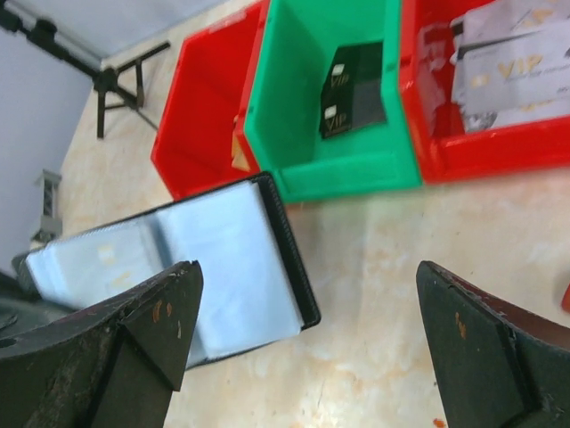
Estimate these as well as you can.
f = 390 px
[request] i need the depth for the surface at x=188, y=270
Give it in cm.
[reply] 13.6
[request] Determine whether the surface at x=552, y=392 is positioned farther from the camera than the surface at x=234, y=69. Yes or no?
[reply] no
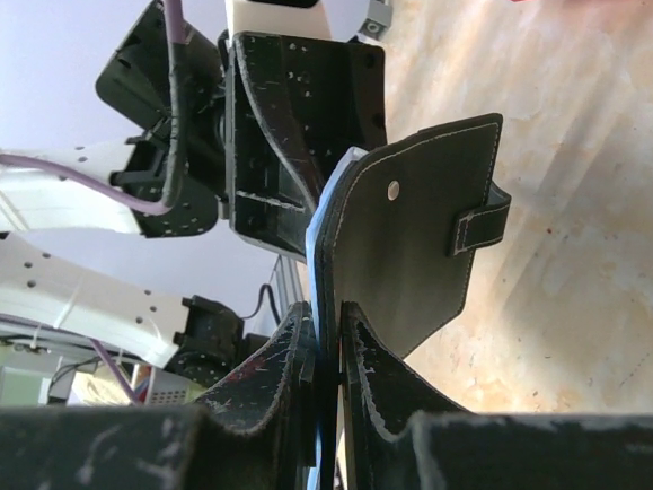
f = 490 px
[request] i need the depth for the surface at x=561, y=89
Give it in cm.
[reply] 25.5
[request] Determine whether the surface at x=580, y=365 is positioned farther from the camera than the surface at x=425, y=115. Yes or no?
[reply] no
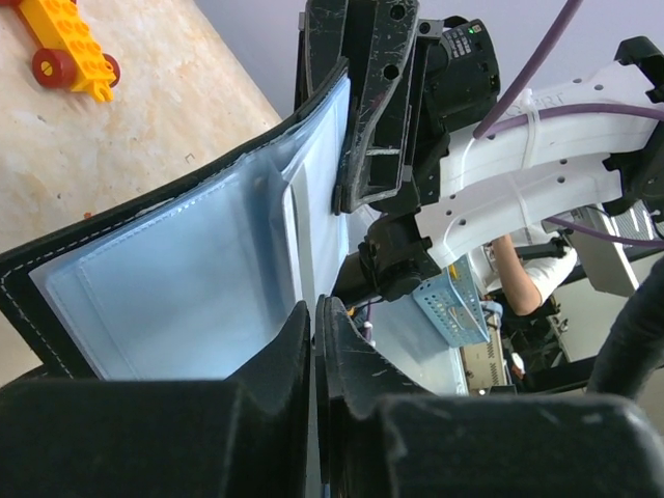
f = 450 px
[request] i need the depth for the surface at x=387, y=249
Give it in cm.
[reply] 51.5
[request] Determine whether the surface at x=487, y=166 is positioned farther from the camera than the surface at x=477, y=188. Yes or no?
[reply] no
